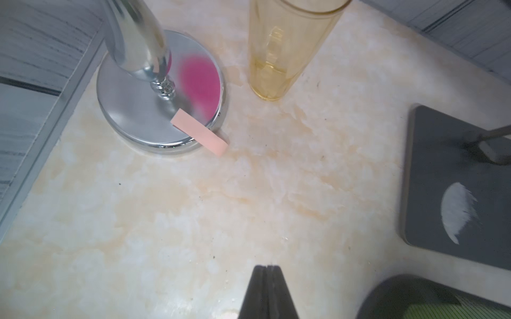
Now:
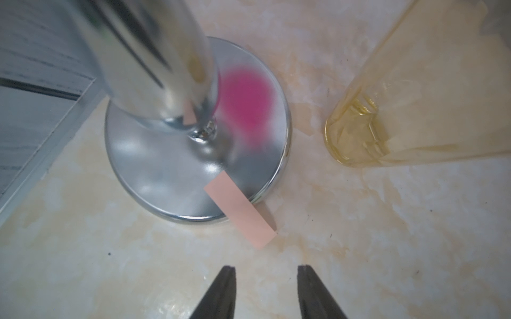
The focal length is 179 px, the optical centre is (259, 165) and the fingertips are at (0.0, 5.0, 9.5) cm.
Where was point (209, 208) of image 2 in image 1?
[180, 136]
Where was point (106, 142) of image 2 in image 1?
[101, 108]
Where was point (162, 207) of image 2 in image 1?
[148, 140]
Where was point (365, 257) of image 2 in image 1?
[290, 154]
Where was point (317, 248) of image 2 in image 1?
[258, 154]
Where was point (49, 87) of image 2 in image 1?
[38, 85]
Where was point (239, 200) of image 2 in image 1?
[198, 127]
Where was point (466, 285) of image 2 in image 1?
[353, 158]
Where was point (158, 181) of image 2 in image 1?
[142, 125]
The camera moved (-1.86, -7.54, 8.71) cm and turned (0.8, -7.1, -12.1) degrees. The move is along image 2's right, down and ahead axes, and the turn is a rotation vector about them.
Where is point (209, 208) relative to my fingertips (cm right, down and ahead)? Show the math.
Match in image 1: (180, 136)
Lens distortion: small, but non-square pixels can throw off triangulation
Estimated depth ≈ 13.7 cm
Right of the camera ≈ -3.9 cm
Down from the camera ≈ 3.1 cm
Offset = (right, down, depth) − fingertips = (-3.9, 3.1, 13.7) − (0.0, 5.0, 9.5) = (-3.9, -1.9, 4.2) cm
Would the fingertips close on that exact spot? no
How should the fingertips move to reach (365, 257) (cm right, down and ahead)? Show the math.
Match in image 1: (290, 154)
Lens distortion: small, but non-square pixels can throw off triangulation
Estimated depth ≈ 15.9 cm
Right of the camera ≈ 9.4 cm
Down from the camera ≈ 7.6 cm
Offset = (right, down, depth) − fingertips = (9.4, 7.6, 15.9) − (0.0, 5.0, 9.5) = (9.4, 2.6, 6.4) cm
Would the fingertips close on that exact spot? no
